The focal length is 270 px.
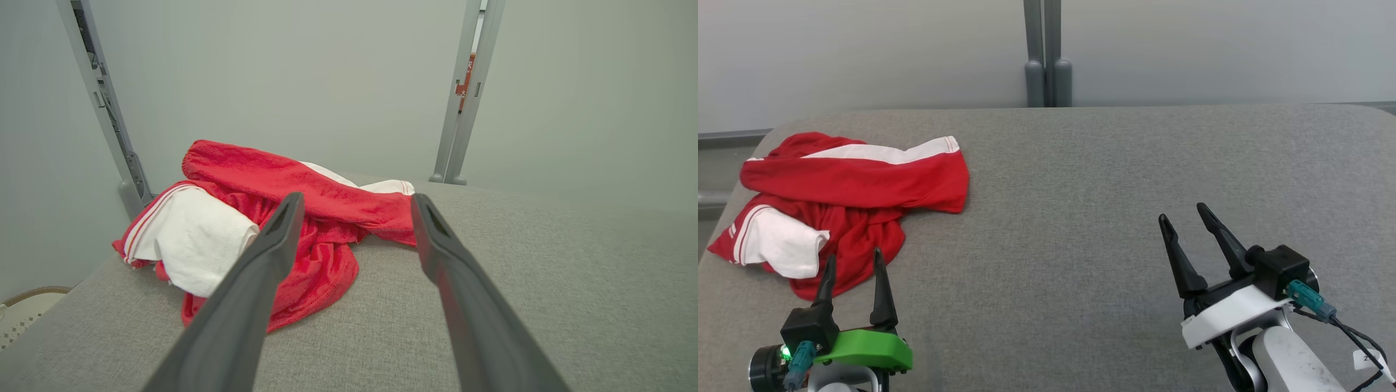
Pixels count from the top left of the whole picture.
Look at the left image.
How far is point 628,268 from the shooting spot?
0.915 feet

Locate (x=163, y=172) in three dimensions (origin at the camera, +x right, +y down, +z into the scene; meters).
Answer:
(-0.638, -0.045, 0.906)

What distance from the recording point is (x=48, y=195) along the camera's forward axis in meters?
0.50

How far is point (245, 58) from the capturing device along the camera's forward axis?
700 mm

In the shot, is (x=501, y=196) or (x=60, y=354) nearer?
(x=60, y=354)

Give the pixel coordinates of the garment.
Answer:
[327,201]

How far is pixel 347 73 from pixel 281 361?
2.141 ft

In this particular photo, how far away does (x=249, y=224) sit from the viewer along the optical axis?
206 millimetres

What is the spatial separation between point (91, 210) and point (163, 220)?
1.874 ft

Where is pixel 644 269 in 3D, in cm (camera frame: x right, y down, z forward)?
(32.8, 9.3, 27.6)

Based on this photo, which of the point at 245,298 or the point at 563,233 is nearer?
the point at 245,298

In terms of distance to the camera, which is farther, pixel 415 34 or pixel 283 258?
pixel 415 34

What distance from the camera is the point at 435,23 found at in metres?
0.61

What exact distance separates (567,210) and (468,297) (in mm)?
446

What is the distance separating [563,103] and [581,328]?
0.64 meters

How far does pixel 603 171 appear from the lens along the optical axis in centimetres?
70.7

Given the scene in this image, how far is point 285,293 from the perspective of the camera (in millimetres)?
208

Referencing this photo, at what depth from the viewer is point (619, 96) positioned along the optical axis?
2.037 ft
